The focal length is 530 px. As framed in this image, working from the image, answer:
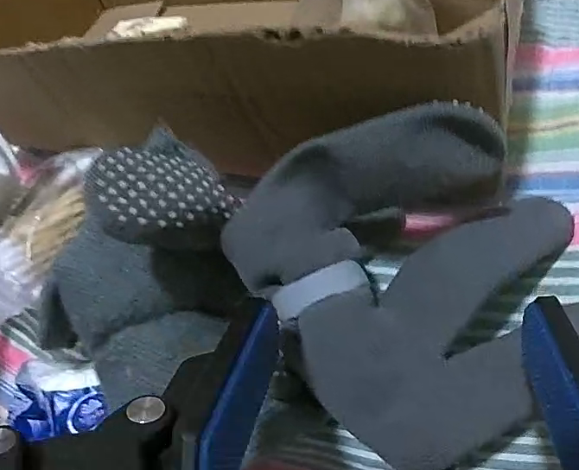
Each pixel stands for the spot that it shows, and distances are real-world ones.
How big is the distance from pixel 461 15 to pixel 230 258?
0.481 feet

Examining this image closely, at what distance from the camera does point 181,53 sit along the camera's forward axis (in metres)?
0.14

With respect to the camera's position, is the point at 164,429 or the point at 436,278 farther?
the point at 436,278

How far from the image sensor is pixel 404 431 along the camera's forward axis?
0.394ft

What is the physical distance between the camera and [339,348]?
12.9cm

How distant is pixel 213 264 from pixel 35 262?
7.1 cm

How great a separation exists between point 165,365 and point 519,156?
128 mm

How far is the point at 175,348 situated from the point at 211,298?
18mm

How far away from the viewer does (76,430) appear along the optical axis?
16.2 cm

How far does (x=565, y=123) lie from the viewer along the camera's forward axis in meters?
0.16

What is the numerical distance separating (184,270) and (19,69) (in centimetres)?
10.4

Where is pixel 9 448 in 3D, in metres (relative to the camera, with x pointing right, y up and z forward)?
(-0.046, -0.035, 0.073)

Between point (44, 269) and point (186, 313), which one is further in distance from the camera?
point (44, 269)

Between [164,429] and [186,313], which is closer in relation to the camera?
[164,429]

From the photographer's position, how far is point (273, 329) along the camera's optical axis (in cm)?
11.6

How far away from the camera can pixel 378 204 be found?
0.14 metres

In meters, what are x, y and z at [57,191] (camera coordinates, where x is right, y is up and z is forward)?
(-0.089, 0.014, 0.189)

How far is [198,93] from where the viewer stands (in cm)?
15.1

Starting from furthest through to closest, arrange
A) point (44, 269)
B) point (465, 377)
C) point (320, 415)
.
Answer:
1. point (44, 269)
2. point (320, 415)
3. point (465, 377)

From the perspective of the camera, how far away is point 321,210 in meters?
0.14

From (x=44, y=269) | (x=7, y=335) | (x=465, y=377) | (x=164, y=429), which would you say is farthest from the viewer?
(x=7, y=335)

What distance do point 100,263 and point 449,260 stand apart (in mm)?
100

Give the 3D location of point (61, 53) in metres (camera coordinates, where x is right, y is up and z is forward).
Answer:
(-0.078, 0.056, 0.158)
